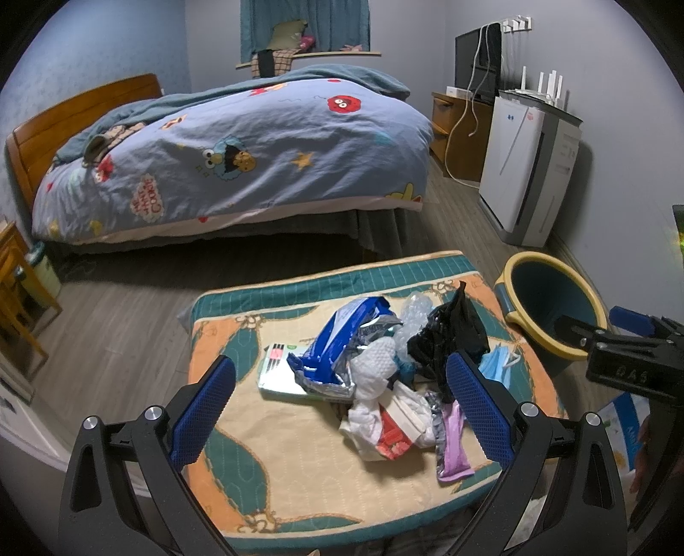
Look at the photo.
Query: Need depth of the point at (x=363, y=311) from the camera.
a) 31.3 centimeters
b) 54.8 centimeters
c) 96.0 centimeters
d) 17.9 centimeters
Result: a
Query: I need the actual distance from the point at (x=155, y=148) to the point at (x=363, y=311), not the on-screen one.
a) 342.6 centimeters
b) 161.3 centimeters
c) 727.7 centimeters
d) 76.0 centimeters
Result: d
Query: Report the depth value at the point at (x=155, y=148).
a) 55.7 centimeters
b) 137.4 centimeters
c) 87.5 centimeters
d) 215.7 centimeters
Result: a
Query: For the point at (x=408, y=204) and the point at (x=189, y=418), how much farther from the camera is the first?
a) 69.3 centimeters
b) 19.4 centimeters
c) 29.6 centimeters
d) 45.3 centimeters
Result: d
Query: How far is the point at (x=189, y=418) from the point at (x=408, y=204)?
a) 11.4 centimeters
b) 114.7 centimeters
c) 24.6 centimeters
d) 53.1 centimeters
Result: d
